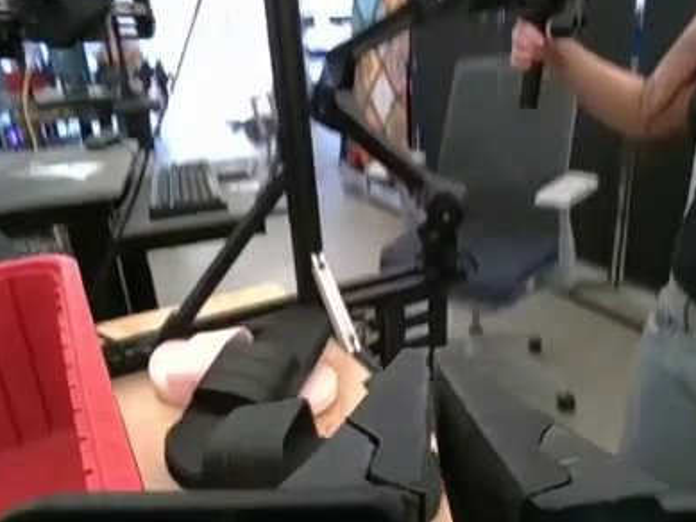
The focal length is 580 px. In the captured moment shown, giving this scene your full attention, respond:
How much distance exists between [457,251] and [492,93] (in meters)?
1.200

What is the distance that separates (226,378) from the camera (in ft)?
1.947

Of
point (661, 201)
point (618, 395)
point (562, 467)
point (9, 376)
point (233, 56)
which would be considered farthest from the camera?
point (233, 56)

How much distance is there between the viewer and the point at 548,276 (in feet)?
6.207

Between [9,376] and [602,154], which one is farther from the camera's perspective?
[602,154]

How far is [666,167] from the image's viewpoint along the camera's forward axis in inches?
95.25

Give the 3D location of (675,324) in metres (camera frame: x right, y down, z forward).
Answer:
(0.454, 0.088, 0.780)

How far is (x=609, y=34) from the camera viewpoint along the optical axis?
2.509m

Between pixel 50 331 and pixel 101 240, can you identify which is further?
pixel 101 240

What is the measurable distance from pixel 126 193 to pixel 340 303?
0.623 m

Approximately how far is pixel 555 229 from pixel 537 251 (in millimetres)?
120

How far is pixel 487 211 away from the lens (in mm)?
2126

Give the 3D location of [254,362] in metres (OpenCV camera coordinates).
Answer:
(-0.097, 0.105, 0.609)

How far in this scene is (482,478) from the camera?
7.3cm

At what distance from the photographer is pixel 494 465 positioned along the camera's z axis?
6.7 centimetres

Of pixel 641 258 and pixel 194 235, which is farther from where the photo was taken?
pixel 641 258

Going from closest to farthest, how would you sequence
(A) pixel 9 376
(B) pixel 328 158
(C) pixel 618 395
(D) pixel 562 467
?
(D) pixel 562 467 → (A) pixel 9 376 → (C) pixel 618 395 → (B) pixel 328 158

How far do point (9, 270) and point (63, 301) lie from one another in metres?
0.124

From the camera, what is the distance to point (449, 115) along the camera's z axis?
82.72 inches

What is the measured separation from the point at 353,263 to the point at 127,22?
114.78 inches

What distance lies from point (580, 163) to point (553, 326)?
2.890 ft

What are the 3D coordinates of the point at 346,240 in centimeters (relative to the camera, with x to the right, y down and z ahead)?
(-0.8, -13.7, 387.7)

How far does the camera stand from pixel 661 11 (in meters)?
2.261
